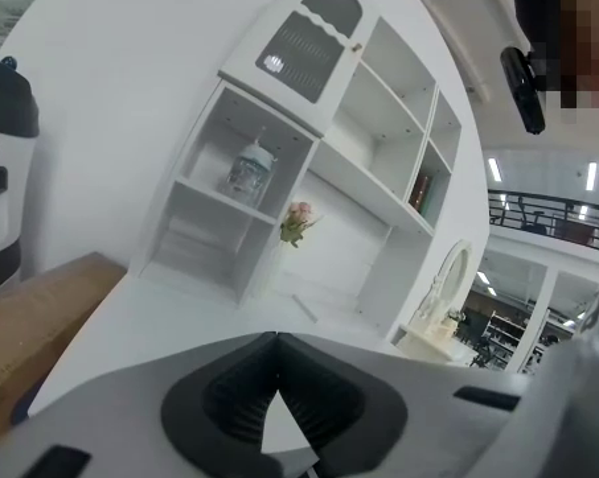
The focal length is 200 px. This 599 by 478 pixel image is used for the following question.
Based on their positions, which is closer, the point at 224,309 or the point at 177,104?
the point at 224,309

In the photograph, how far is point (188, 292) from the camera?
43.6 cm

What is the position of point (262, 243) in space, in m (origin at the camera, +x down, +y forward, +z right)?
(0.013, 0.524, -0.098)

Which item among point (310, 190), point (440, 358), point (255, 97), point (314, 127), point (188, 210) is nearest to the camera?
point (255, 97)

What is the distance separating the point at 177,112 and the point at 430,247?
1.140 m

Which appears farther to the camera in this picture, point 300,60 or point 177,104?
point 177,104

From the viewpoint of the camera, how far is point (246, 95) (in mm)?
394

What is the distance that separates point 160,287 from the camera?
389 mm

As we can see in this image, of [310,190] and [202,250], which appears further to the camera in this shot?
[310,190]

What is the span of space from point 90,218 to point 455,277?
2.560 m

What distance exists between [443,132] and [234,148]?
110.9 cm

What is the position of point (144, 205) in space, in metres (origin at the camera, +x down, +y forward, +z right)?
(-0.111, 0.534, -0.501)

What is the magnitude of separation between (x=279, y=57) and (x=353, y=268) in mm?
908

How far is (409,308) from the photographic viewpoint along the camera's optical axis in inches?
53.20

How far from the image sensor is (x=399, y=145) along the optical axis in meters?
0.785

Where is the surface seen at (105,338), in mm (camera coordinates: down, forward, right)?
(143, 186, -267)

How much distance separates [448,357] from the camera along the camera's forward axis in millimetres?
1016

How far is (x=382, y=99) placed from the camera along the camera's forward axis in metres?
0.631

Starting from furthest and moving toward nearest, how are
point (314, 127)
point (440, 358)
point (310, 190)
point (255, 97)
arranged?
1. point (440, 358)
2. point (310, 190)
3. point (314, 127)
4. point (255, 97)

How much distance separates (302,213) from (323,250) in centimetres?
29.5

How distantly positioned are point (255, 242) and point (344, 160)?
0.357m

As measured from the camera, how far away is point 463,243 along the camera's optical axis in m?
1.509

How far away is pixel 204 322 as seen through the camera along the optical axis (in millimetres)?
365
